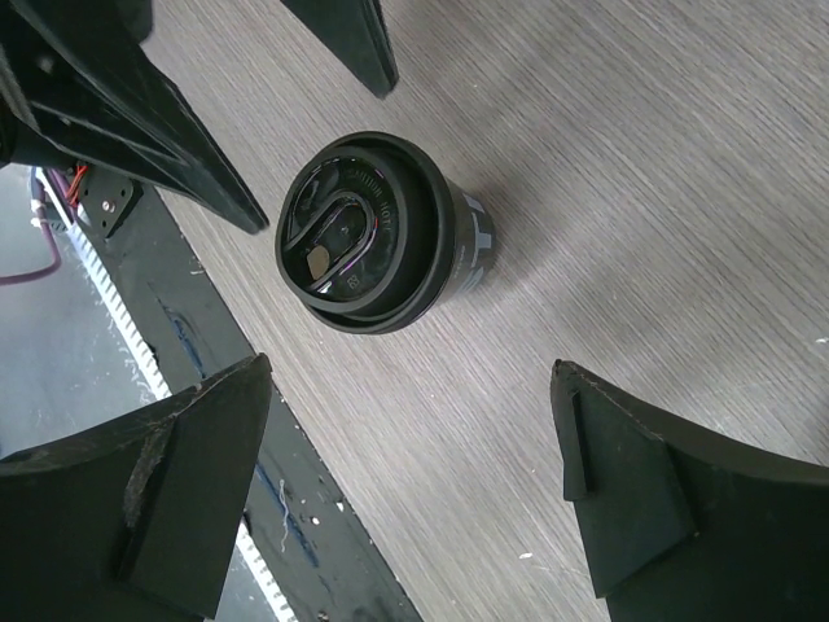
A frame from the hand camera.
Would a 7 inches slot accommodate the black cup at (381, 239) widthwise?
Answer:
Yes
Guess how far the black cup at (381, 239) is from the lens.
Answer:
205 millimeters
